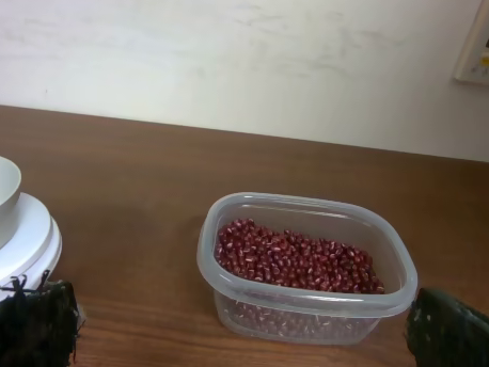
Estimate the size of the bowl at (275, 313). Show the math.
Physical size ≈ 15.6 cm
Edge pixels: (198, 259), (416, 281)
Apparent size = sqrt((416 - 198)^2 + (281 - 259)^2) = 219 px
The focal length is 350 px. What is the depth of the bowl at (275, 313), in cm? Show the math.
Depth = focal length * physical size / apparent size = 350 * 15.6 / 219 = 24.9 cm
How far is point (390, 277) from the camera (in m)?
0.270
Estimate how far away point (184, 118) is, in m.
0.618
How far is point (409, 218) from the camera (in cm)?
45.1
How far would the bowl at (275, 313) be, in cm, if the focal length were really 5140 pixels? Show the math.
Depth = focal length * physical size / apparent size = 5140 * 15.6 / 219 = 366.1 cm
